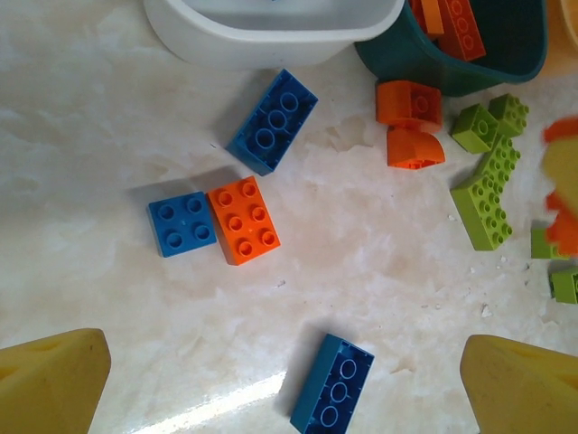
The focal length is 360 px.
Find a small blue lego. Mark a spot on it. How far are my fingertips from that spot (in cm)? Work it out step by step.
Where the fingertips would meet: pixel (286, 349), depth ≈ 9.4 cm
Small blue lego: pixel (182, 223), depth ≈ 20.1 cm
Ahead = object depth − fingertip depth = 20.1 − 9.4 = 10.7 cm
Right of the fingertips ≈ -5.7 cm
Down from the fingertips ≈ -3.2 cm
Distance = √(ahead² + right² + down²) = √(10.7² + (-5.7)² + (-3.2)²) = 12.5 cm
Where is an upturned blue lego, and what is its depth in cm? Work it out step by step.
Position in the image: (332, 387)
Edge pixels: (306, 379), (358, 400)
Size in pixels = √((358 − 306)² + (400 − 379)²) = 56 px
True size ≈ 3.7 cm
Distance from the camera = focal length × true size ÷ size in pixels = 360 × 3.7 ÷ 56 = 23.8 cm
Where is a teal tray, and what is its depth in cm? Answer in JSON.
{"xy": [452, 77], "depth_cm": 27.1}
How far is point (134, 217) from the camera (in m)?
0.208
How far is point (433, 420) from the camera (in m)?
0.296
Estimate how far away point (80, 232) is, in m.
0.196
